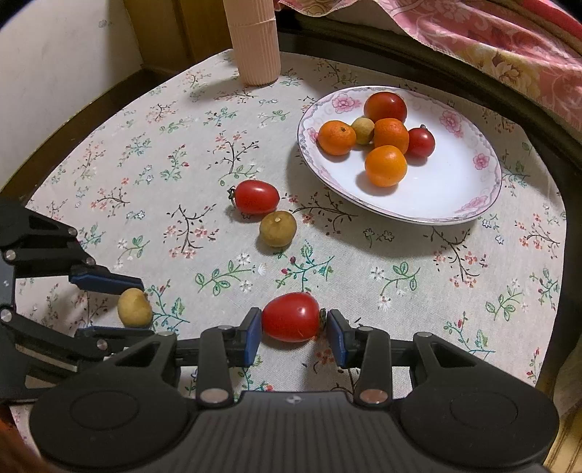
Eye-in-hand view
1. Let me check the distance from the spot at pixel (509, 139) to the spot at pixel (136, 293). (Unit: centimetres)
~36.1 cm
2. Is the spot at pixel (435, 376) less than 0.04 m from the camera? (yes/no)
no
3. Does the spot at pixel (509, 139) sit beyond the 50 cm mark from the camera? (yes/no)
no
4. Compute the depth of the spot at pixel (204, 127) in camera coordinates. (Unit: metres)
It's 0.271 m away.
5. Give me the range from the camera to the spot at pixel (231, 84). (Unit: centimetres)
About 31.5 cm from the camera.
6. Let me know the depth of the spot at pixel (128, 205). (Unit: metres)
0.225 m.
